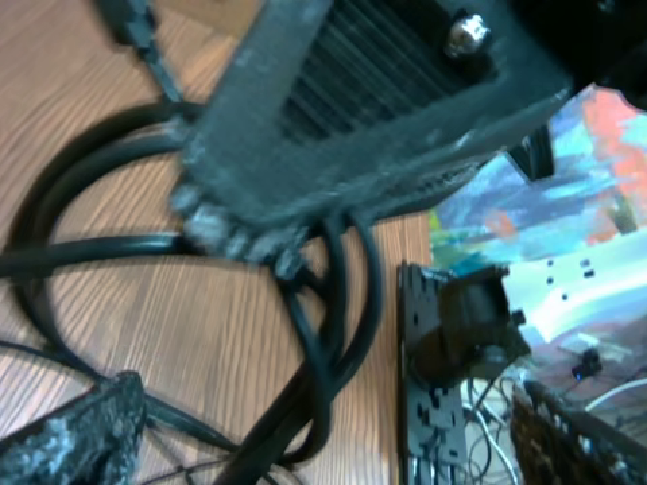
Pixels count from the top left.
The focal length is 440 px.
Give me the range from the camera to the surface at (299, 26).

~2.8 in.

From this vantage point, how far off is the surface at (596, 159)?

~36.0 in.

Please tell me whether the surface at (31, 31) or the surface at (450, 233) is farther from the camera.

The surface at (450, 233).

Estimate how far from the lens the surface at (368, 179) is.

~2.7 in.

